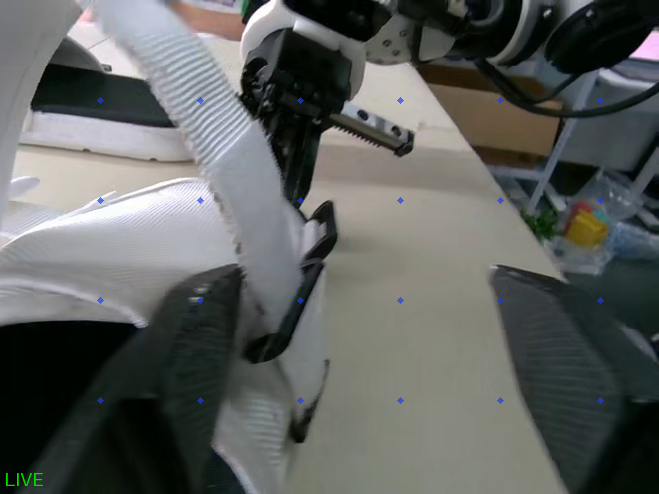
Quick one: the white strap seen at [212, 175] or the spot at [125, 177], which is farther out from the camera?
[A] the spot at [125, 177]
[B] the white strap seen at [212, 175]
[A]

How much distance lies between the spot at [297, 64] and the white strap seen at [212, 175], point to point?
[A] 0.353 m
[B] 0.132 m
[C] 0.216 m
[B]

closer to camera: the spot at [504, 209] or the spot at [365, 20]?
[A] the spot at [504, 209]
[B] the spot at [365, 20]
[B]

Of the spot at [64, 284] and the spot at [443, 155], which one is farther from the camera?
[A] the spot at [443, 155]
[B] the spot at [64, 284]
[A]

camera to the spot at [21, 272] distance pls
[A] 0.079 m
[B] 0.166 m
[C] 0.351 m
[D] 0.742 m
[A]

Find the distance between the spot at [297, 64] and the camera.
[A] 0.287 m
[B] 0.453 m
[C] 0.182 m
[C]

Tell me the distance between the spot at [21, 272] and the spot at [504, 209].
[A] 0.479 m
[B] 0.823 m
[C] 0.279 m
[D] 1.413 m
[C]

